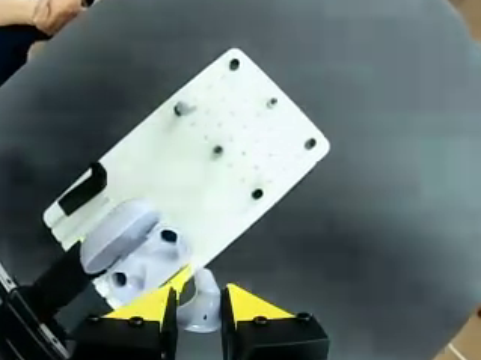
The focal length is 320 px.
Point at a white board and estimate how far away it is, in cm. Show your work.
Pixel: (208, 192)
Endpoints: (136, 128), (236, 239)
Apparent span = √((236 - 136)² + (239 - 128)²) = 149 px
True span ≈ 15.9 cm
Depth = focal length × true span / apparent span = 320 × 15.9 / 149 = 34.1 cm
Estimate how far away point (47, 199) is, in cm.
34.1
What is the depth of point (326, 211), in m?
0.334
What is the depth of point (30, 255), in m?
0.334
